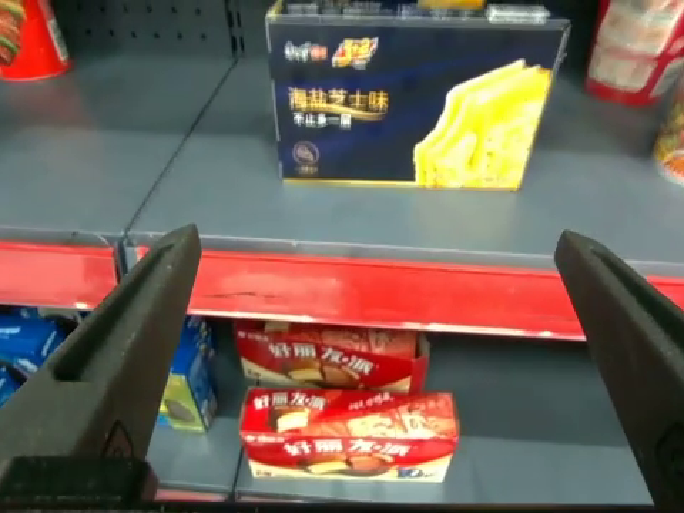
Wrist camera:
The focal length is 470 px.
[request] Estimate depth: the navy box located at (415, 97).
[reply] Roughly 28 cm
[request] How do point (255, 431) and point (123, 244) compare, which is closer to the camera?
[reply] Point (123, 244)
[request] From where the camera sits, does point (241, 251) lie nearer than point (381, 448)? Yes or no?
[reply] Yes
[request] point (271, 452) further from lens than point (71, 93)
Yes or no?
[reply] Yes
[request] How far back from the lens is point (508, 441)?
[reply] Roughly 60 cm
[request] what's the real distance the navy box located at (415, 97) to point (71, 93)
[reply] Roughly 32 cm
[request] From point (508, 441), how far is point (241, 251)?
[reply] Roughly 49 cm
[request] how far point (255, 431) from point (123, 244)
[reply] Roughly 30 cm
